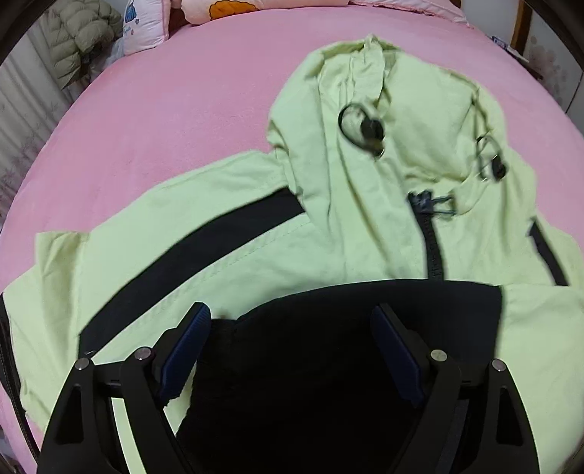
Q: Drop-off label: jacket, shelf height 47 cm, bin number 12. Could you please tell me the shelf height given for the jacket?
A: The shelf height given is 47 cm.
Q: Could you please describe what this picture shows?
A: A light green and black jacket with a hood is spread out on a pink surface, with two black gripper fingers in the foreground.
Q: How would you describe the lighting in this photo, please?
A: Bright and fairly even.
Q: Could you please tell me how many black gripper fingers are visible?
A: There are two black gripper fingers.
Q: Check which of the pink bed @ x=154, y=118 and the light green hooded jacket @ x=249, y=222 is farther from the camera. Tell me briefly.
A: The pink bed is further.
